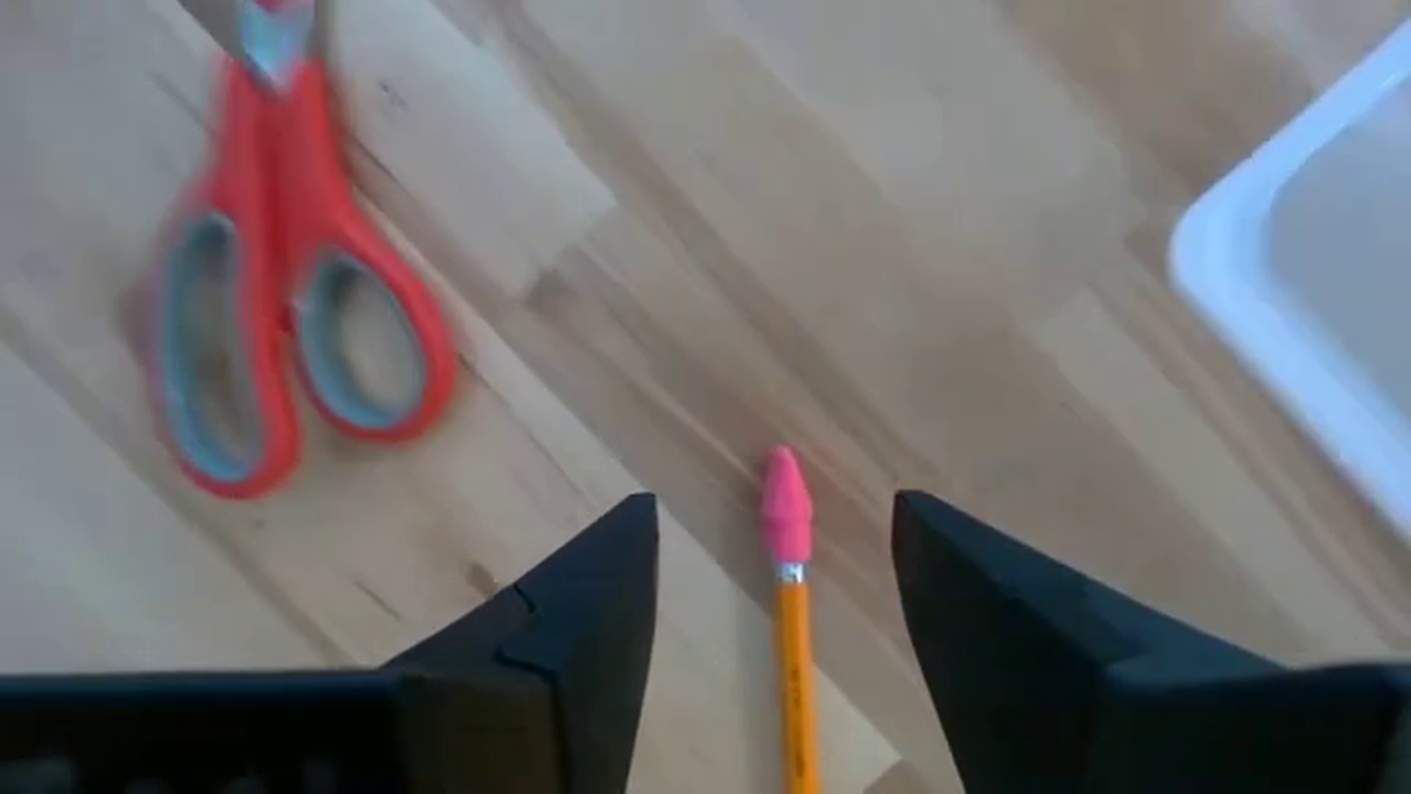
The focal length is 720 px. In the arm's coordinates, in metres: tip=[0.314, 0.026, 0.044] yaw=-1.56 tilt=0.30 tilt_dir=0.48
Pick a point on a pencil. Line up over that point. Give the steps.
Pencil: at (785, 514)
Where the gripper would land: (800, 458)
Offset right in the picture ≈ -0.002 m
Offset up in the picture ≈ -0.013 m
Picture right, in the arm's axes = (cos(yaw), sin(yaw)) = (cos(-1.56), sin(-1.56)) = (0.011, -1.000)
Picture up, in the arm's axes = (-sin(yaw), cos(yaw)) = (1.000, 0.011)
Move = offset right × picture right + offset up × picture up = -0.002 × (0.011, -1.000) + (-0.013) × (1.000, 0.011) = (-0.013, 0.002) m
Goal = tip + move = (0.314, 0.026) + (-0.013, 0.002) = (0.301, 0.028) m
Length of the move = √((-0.013)² + 0.002²) = 0.013 m
Lined up already (within 0.02 m)? 0.013 < 0.02, so yes
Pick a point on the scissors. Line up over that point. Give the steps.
Scissors: at (276, 239)
Where the gripper would land: (800, 458)
Offset right in the picture ≈ -0.123 m
Offset up in the picture ≈ 0.050 m
Picture right, in the arm's axes = (cos(yaw), sin(yaw)) = (cos(-1.56), sin(-1.56)) = (0.011, -1.000)
Picture up, in the arm's axes = (-sin(yaw), cos(yaw)) = (1.000, 0.011)
Move = offset right × picture right + offset up × picture up = -0.123 × (0.011, -1.000) + 0.050 × (1.000, 0.011) = (0.049, 0.124) m
Goal = tip + move = (0.314, 0.026) + (0.049, 0.124) = (0.363, 0.150) m
Length of the move = √(0.049² + 0.124²) = 0.133 m
Lined up already (within 0.02 m)? 0.133 ≥ 0.02, so no
